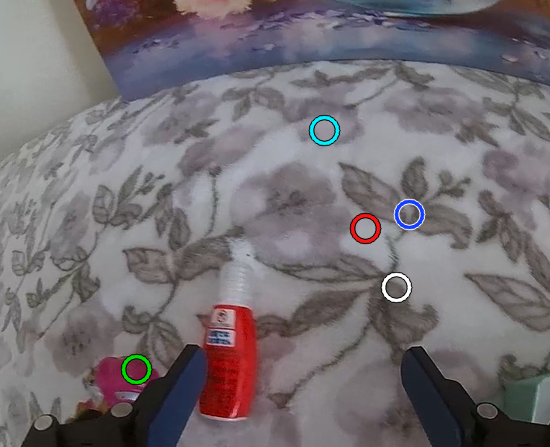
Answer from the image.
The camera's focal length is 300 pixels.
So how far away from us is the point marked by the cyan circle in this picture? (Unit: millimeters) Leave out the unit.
195
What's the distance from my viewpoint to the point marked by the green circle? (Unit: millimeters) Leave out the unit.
124
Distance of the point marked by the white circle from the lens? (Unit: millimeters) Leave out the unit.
132
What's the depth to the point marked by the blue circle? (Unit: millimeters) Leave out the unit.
149
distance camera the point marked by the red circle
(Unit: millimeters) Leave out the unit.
152
